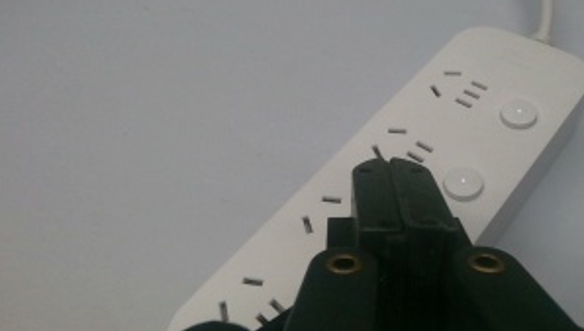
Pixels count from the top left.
Prompt: Guess how far the spot at (10,120) is from the lens.
Response: 297 millimeters.

Prompt: How far away does the spot at (183,153) sit from the point where this was shot?
Response: 244 millimeters.

Prompt: How much greater is the camera distance to the spot at (532,112) than to the spot at (467,284)?
Response: 102 millimeters.

Prompt: camera to the spot at (486,134) longer than camera to the spot at (363,120)? Return a boolean.
Response: False

Prompt: Distance of the spot at (261,294) from the lens?
Response: 150 millimeters.

Prompt: How far do you reckon the spot at (486,134) is from the spot at (183,153)?
Response: 159 millimeters.

